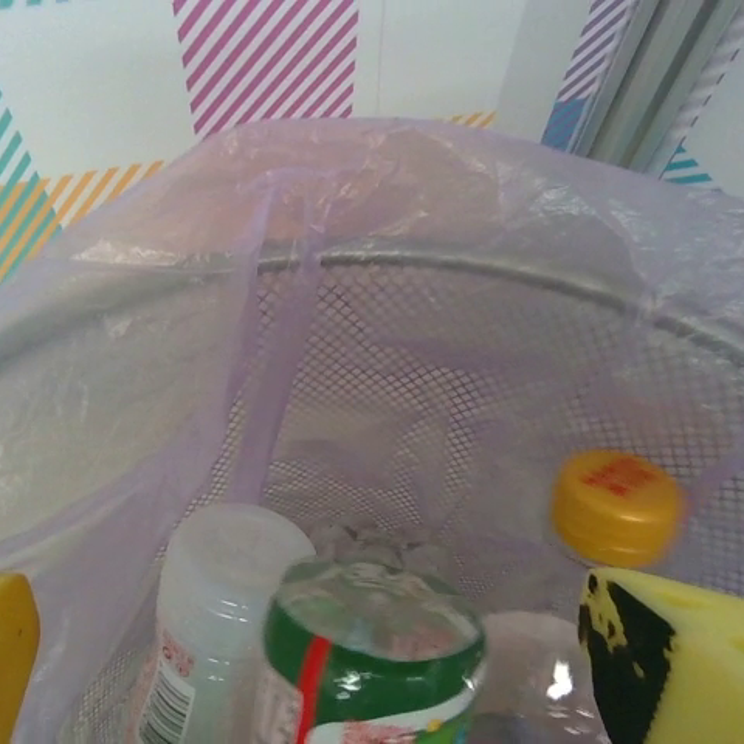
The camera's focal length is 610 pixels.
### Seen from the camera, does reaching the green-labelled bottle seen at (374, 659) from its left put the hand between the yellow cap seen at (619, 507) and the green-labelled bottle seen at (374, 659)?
no

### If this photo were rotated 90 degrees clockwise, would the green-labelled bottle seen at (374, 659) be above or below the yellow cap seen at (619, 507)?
above

